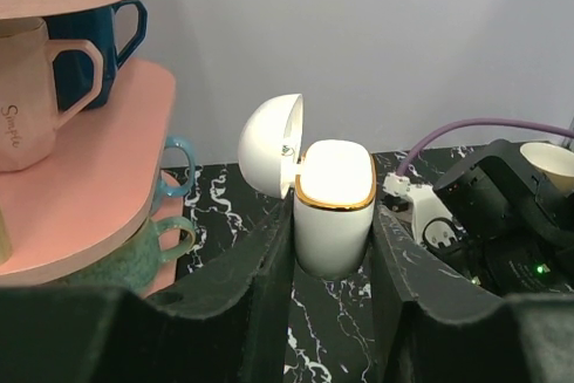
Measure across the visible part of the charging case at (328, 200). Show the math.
Physical span ≈ 5.1 cm
Opposite edges: (265, 102), (364, 254)
Span in pixels = √((364 − 265)² + (254 − 102)²) = 181 px
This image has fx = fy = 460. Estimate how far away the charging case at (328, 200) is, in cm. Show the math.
Depth = focal length × physical span ÷ span in pixels = 460 × 5.1 ÷ 181 = 13.0 cm
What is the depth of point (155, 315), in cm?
4.0
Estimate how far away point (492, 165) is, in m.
0.33
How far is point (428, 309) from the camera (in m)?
0.07
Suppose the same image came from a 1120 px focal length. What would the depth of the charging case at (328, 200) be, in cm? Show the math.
Depth = focal length × physical span ÷ span in pixels = 1120 × 5.1 ÷ 181 = 31.6 cm
